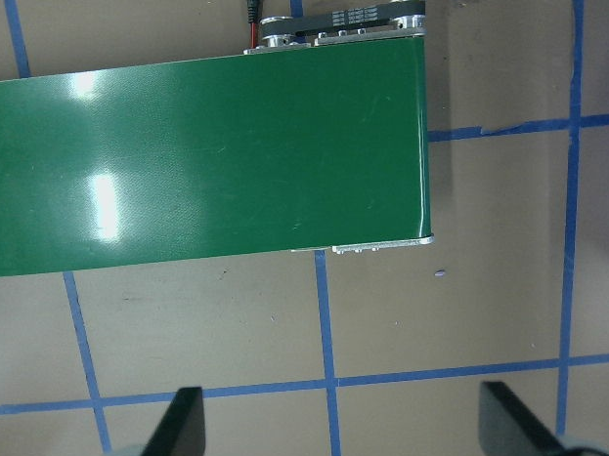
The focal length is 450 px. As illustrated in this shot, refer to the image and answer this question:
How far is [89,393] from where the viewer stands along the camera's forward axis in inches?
18.36

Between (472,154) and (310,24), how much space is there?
0.184 m

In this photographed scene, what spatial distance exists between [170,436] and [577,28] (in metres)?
0.436

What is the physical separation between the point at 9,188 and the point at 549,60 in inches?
17.91

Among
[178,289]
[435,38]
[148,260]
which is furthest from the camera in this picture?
[178,289]

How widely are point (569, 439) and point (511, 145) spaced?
1.055 feet

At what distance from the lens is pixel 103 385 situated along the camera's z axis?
46.4cm

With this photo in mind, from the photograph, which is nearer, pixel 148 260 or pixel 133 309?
pixel 148 260

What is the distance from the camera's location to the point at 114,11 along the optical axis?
0.378 m

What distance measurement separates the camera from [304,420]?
0.472 metres

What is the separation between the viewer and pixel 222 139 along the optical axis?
0.339 m

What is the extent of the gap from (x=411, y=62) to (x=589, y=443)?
44.4 centimetres

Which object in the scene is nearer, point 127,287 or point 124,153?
point 124,153

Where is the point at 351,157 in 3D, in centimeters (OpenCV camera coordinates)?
(3.5, -5.3, 34.0)

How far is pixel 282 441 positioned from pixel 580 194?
38.4 centimetres

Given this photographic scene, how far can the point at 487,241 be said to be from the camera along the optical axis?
42.4 cm

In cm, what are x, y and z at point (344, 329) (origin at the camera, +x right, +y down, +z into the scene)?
(4.0, 10.0, 44.7)

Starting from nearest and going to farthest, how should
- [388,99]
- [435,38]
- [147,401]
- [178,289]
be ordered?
[388,99]
[435,38]
[178,289]
[147,401]

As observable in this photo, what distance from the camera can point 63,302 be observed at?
0.442m

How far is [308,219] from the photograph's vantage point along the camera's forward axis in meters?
0.350

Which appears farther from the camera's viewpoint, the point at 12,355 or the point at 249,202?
the point at 12,355

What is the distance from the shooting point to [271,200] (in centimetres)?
34.8

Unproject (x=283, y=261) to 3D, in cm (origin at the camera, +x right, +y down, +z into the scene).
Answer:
(-2.0, 3.2, 43.0)
